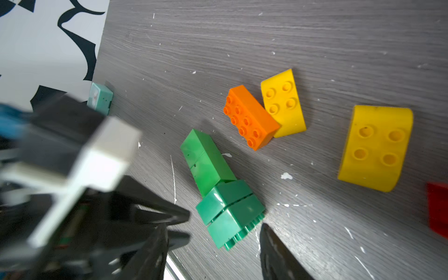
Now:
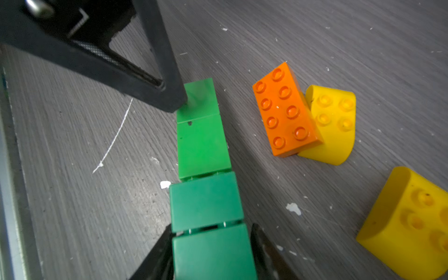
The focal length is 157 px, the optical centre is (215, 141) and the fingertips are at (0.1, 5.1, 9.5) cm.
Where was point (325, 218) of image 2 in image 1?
[310, 173]
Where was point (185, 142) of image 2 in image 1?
[198, 177]
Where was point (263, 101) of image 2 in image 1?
[232, 119]
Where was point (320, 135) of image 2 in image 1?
[274, 124]
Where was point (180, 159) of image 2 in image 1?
[199, 186]
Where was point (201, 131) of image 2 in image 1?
[201, 167]
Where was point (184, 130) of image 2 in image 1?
[194, 171]
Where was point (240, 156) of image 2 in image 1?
[240, 158]
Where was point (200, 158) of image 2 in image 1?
[207, 182]
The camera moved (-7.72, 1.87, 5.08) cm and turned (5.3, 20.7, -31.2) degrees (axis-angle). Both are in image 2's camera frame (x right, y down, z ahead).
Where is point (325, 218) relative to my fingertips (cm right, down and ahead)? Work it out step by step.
Match in image 1: (310, 173)
Lens distortion: small
Without the rotation = (310, 173) rotated by (-5.3, -20.7, 31.2) degrees = (218, 211)
Parallax in x = 218 - 325 = -107 px
Pixels from centre = 218 - 215 = 3 px
Depth = (focal length * move right - pixels from centre * move ahead) / parallax = (157 * (-7.72) - 3 * 5.08) / (-107) = (-1212.04 - 15.24) / (-107) = -1227.28 / (-107) = 11.5 cm
Right of the camera ~ 8.1 cm
Down from the camera ~ 5.3 cm
From the fingertips = (right, down, depth) - fingertips = (8.1, 5.3, 11.5) - (0.1, 5.1, 9.5) = (8.0, 0.2, 2.0) cm
Would closing now pinch that exact spot? no
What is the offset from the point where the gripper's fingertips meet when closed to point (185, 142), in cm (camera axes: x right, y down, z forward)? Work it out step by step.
Match in image 1: (198, 177)
Lens distortion: small
Without the rotation = (198, 177) rotated by (-5.3, -20.7, 31.2) degrees = (113, 165)
Parallax in x = 113 - 185 = -72 px
Pixels from centre = 113 - 215 = -102 px
Depth = (focal length * move right - pixels from centre * move ahead) / parallax = (157 * (-7.72) - (-102) * 5.08) / (-72) = (-1212.04 - (-518.16)) / (-72) = -693.88 / (-72) = 9.6 cm
Right of the camera = (x - centre x) * depth / focal length = (185 - 215) * 9.6 / 157 = -1.8 cm
Down from the camera = (y - centre y) * depth / focal length = (142 - 141) * 9.6 / 157 = 0.1 cm
From the fingertips = (right, down, depth) - fingertips = (-1.8, 0.1, 9.6) - (0.1, 5.1, 9.5) = (-1.9, -5.0, 0.1) cm
Would closing now pinch that exact spot? no
